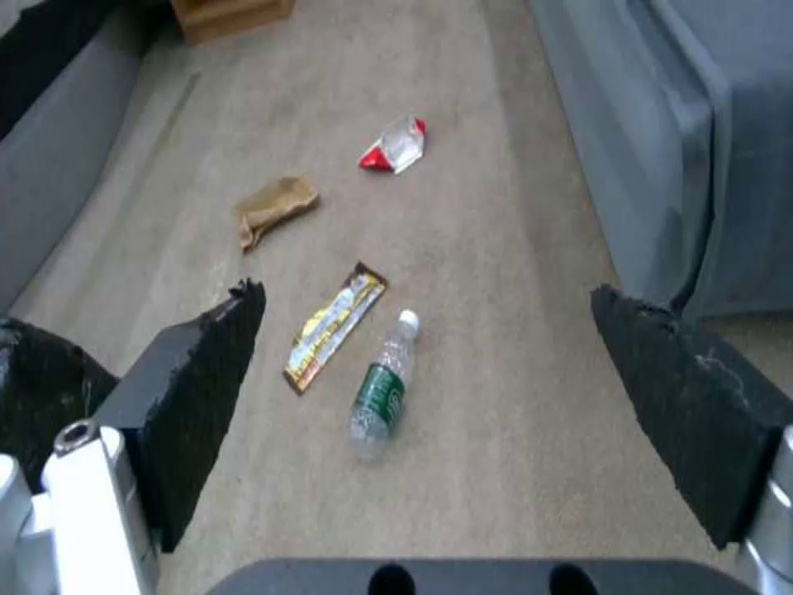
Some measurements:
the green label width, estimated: 6.0 cm
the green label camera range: 54.0 cm
